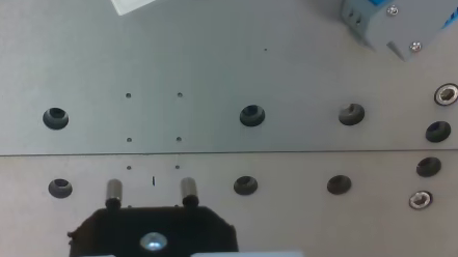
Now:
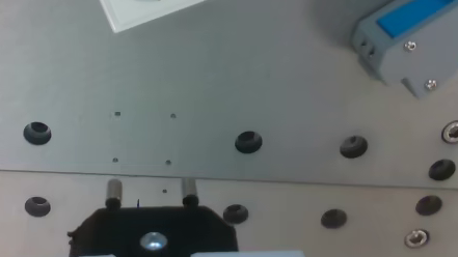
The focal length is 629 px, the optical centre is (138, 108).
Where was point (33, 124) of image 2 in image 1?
[51, 110]
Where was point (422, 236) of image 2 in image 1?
[425, 198]
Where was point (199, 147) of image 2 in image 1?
[207, 123]
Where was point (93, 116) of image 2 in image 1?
[106, 99]
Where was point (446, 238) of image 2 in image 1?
[448, 199]
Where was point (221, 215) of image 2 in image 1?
[232, 187]
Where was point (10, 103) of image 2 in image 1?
[29, 91]
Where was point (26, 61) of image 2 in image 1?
[41, 51]
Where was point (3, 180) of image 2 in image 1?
[27, 165]
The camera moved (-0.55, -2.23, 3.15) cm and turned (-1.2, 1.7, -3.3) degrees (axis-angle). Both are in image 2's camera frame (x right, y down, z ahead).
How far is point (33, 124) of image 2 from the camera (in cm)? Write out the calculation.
Same point in image 1: (51, 110)
Lens distortion: small
With the camera's turn undone = (51, 110) rotated by (1.2, -1.7, 3.3) degrees = (32, 91)
Shift in y = 91 − 124 = -33 px
Pixels from centre = 91 − 108 = -17 px
Depth = (focal length × move down − pixels from centre × move ahead) ÷ shift = (629 × (-2.23) − (-17) × 3.15) ÷ (-33) = (-1402.67 − (-53.55)) ÷ (-33) = -1349.12 ÷ (-33) = 40.9 cm
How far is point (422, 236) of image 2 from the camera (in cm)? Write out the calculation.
Same point in image 1: (425, 198)
Lens distortion: small
With the camera's turn undone = (425, 198) rotated by (1.2, -1.7, 3.3) degrees = (397, 199)
Shift in y = 199 − 236 = -37 px
Pixels from centre = 199 − 108 = 91 px
Depth = (focal length × move down − pixels from centre × move ahead) ÷ shift = (629 × (-2.23) − 91 × 3.15) ÷ (-37) = (-1402.67 − 286.65) ÷ (-37) = -1689.32 ÷ (-37) = 45.7 cm
